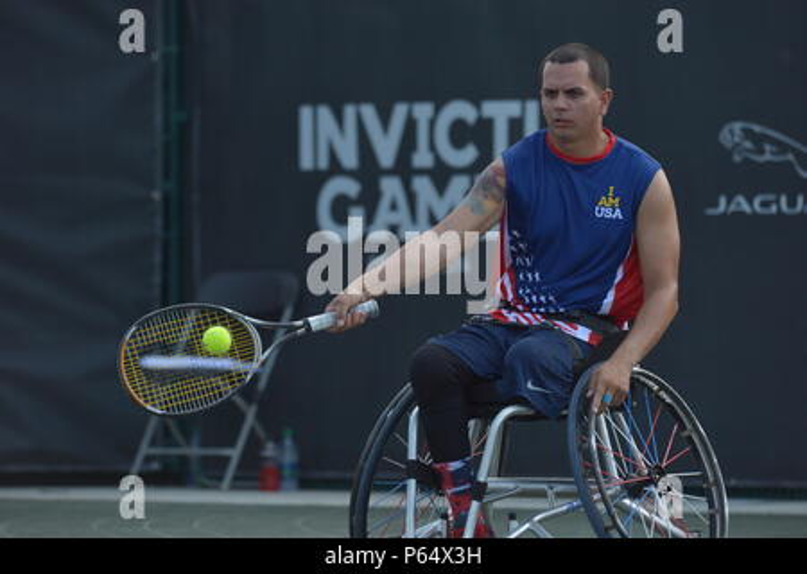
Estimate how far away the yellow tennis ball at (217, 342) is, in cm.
860.2
